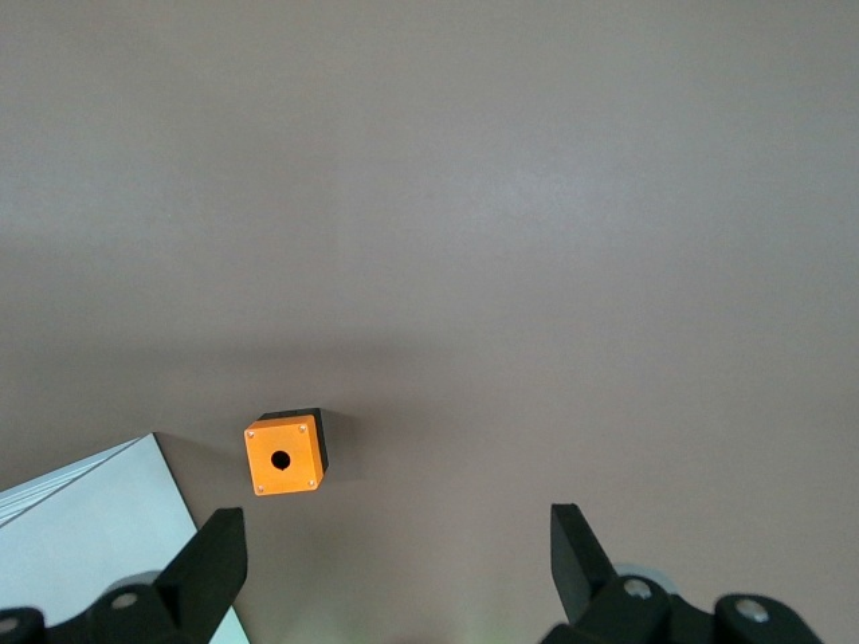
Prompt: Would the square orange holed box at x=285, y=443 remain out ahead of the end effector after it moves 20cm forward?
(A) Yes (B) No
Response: A

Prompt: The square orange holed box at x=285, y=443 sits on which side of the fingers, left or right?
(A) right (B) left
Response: B

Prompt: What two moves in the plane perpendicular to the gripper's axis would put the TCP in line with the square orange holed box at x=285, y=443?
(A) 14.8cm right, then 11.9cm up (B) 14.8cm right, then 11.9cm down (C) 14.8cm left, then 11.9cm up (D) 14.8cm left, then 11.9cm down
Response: D

